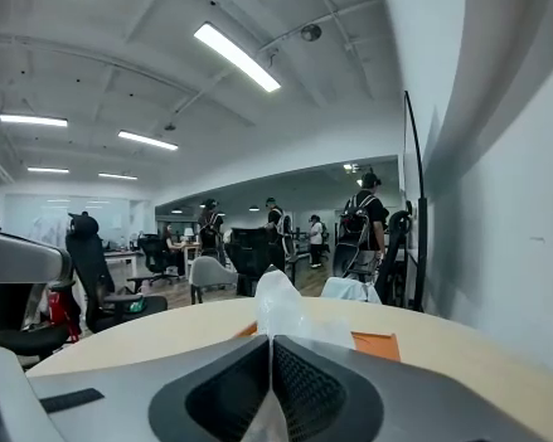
* **estimated depth of the orange box at (392, 346):** 0.8 feet.
* **the surface at (381, 290) z distance from camera:** 3.8 feet.
* **extra depth of the surface at (245, 122) over the surface at (216, 106):** 1.8 feet.
* **sensor-to-surface at (156, 260) distance:** 10.9 feet.
* **distance from camera to the surface at (237, 140):** 14.1 feet.
* **range to the surface at (256, 107):** 11.4 feet.
* **the surface at (242, 101) depth value:** 10.8 feet.
* **distance between the surface at (156, 260) and the orange box at (392, 346):** 13.2 feet.
